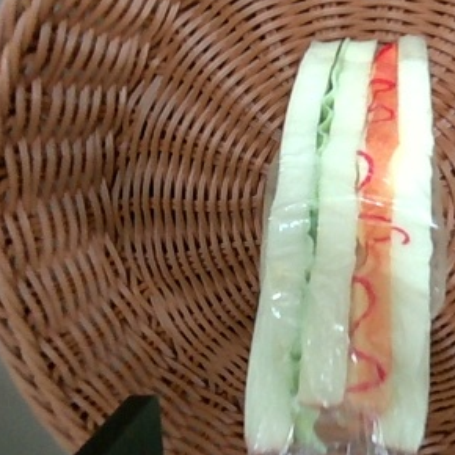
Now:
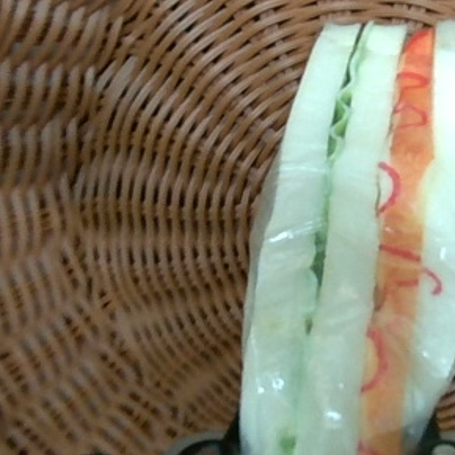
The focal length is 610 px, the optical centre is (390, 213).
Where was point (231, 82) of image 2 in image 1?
[243, 92]
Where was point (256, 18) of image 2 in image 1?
[262, 37]
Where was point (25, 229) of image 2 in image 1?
[75, 227]
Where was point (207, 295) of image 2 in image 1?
[231, 276]
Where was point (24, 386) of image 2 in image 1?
[81, 360]
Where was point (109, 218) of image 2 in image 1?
[143, 215]
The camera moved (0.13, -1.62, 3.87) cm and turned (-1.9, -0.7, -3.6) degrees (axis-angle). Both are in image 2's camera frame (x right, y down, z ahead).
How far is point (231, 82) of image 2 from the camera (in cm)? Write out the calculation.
Match in image 1: (243, 92)
Lens distortion: small
With the camera's turn undone = (243, 92) rotated by (1.9, 0.7, 3.6) degrees = (258, 62)
Disparity in x = 258 - 231 = 27 px
Pixels from centre = 258 - 390 = -132 px
Depth = (focal length * move right - pixels from centre * move ahead) / disparity = (610 * 0.13 - (-132) * 3.87) / 27 = (79.3 - (-510.84)) / 27 = 590.14 / 27 = 21.9 cm
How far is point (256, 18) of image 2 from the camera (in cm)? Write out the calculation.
Match in image 1: (262, 37)
Lens distortion: small
With the camera's turn undone = (262, 37) rotated by (1.9, 0.7, 3.6) degrees = (280, 8)
Disparity in x = 280 - 256 = 24 px
Pixels from centre = 280 - 390 = -110 px
Depth = (focal length * move right - pixels from centre * move ahead) / disparity = (610 * 0.13 - (-110) * 3.87) / 24 = (79.3 - (-425.7)) / 24 = 505 / 24 = 21.0 cm
